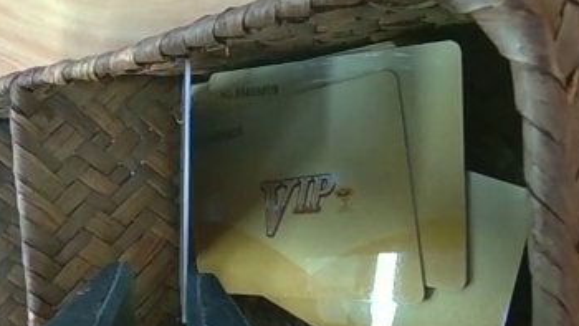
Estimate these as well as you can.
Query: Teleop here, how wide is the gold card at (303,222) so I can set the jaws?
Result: 5.3 centimeters.
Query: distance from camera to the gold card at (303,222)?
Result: 18.9 centimeters.
